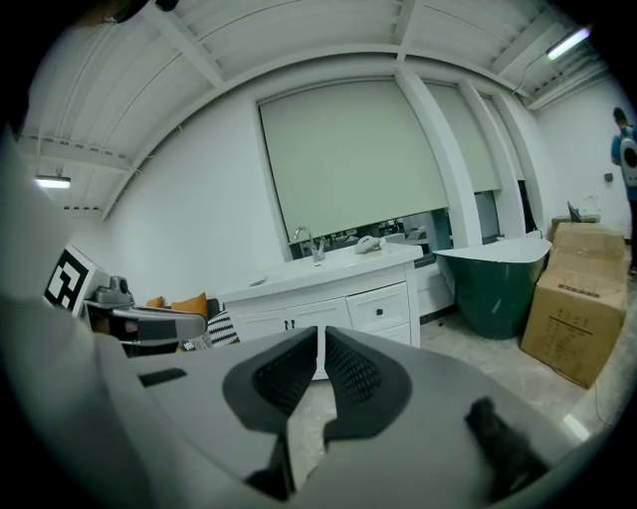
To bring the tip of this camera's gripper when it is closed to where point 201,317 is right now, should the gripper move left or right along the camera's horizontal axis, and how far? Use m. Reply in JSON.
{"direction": "left", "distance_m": 0.130}

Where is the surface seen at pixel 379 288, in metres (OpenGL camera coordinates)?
(0.271, -0.160, -0.655)

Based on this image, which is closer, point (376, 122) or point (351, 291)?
point (351, 291)

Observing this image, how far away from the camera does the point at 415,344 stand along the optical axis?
67.5 centimetres

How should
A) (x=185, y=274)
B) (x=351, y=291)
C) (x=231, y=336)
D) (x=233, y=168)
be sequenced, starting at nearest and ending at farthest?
(x=351, y=291) < (x=231, y=336) < (x=233, y=168) < (x=185, y=274)

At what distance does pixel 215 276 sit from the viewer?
48.98 inches

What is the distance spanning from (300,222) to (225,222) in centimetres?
67.0

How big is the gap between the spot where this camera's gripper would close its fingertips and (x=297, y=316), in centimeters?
65.7

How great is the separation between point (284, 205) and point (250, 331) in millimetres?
1056

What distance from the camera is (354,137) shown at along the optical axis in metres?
1.193

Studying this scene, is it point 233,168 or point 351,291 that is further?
point 233,168

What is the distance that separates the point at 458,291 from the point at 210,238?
2.062 meters

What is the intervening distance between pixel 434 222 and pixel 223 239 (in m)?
2.228

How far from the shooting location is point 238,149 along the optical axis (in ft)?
3.647

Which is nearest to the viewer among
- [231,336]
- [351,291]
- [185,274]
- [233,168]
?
[351,291]

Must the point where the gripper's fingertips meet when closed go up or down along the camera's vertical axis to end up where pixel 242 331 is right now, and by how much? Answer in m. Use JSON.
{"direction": "down", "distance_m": 0.389}

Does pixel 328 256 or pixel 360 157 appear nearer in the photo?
pixel 328 256

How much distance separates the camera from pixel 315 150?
4.061 ft

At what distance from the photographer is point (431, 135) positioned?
3.453 feet

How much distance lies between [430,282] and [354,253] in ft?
2.314

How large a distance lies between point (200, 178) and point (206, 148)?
337 millimetres

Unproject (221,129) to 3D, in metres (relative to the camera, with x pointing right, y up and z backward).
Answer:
(-1.014, 1.275, -1.106)

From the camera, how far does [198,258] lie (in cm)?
124.9

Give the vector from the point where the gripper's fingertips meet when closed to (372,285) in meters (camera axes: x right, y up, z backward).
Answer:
(0.244, -0.092, -0.548)

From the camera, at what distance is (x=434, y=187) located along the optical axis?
3.869 feet

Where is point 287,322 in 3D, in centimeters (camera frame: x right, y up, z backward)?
(-16.9, -34.7, -71.0)

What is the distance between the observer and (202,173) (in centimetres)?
116.6
